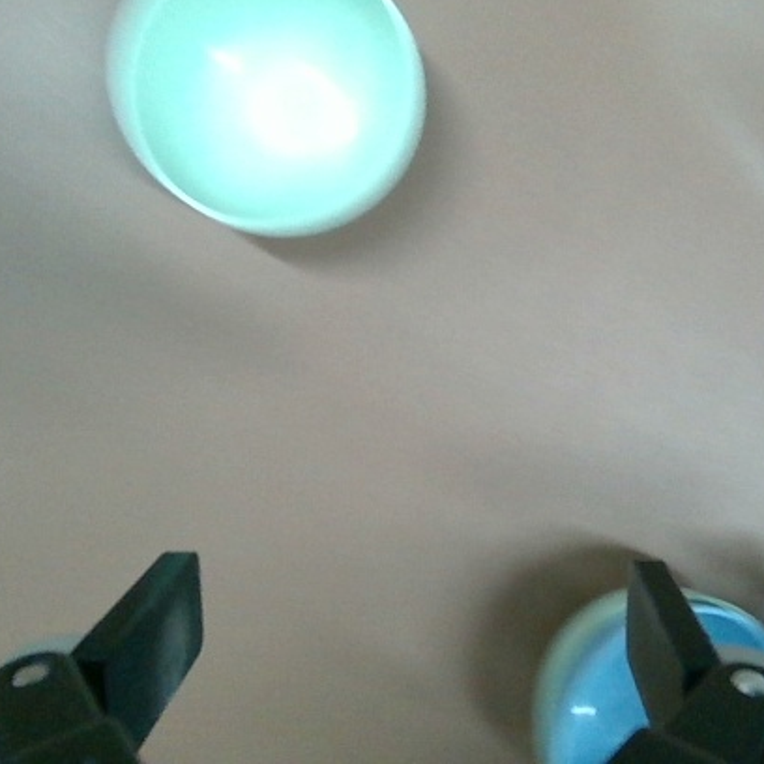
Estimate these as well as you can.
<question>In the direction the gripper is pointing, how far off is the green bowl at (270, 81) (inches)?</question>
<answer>Ignoring sideways offset, the green bowl at (270, 81) is ahead of the fingertips along the gripper's axis by 8.8 inches.</answer>
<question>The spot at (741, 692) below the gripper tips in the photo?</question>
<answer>Yes.</answer>
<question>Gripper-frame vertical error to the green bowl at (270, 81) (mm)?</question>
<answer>The TCP, moving up or down in the gripper's frame to center on the green bowl at (270, 81), needs to go 168 millimetres up.</answer>
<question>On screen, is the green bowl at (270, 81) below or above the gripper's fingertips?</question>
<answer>In the image, the green bowl at (270, 81) is above the gripper's fingertips.</answer>
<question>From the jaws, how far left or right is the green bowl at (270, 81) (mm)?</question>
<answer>The horizontal offset in the image from the tool tip to the green bowl at (270, 81) is 88 millimetres to the left.</answer>
